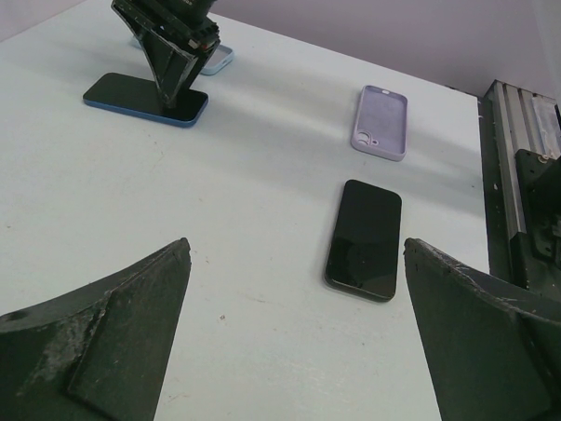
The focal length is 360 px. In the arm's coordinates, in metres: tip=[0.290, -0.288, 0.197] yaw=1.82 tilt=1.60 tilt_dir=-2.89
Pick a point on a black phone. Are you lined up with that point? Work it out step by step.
Black phone: at (365, 244)
Spot straight below the gripper: (263, 377)
Error right in the image ≈ 0.098 m
Error up in the image ≈ 0.132 m
Image right, in the arm's axes = (cos(yaw), sin(yaw)) = (cos(1.82), sin(1.82)) = (-0.247, 0.969)
Image up, in the arm's axes = (-sin(yaw), cos(yaw)) = (-0.969, -0.247)
Move = error right × image right + error up × image up = 0.098 × (-0.247, 0.969) + 0.132 × (-0.969, -0.247) = (-0.152, 0.062) m
Target = tip + move = (0.290, -0.288) + (-0.152, 0.062) = (0.138, -0.226) m
Distance to move = √((-0.152)² + 0.062²) = 0.164 m
Lined up (within 0.02 m)? 0.164 ≥ 0.02, so no
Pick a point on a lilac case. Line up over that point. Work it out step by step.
Lilac case: at (379, 134)
Spot straight below the gripper: (263, 377)
Error right in the image ≈ 0.142 m
Error up in the image ≈ 0.323 m
Image right, in the arm's axes = (cos(yaw), sin(yaw)) = (cos(1.82), sin(1.82)) = (-0.247, 0.969)
Image up, in the arm's axes = (-sin(yaw), cos(yaw)) = (-0.969, -0.247)
Move = error right × image right + error up × image up = 0.142 × (-0.247, 0.969) + 0.323 × (-0.969, -0.247) = (-0.348, 0.058) m
Target = tip + move = (0.290, -0.288) + (-0.348, 0.058) = (-0.058, -0.230) m
Distance to move = √((-0.348)² + 0.058²) = 0.353 m
Lined up before the move (within 0.02 m)? 0.353 ≥ 0.02, so no
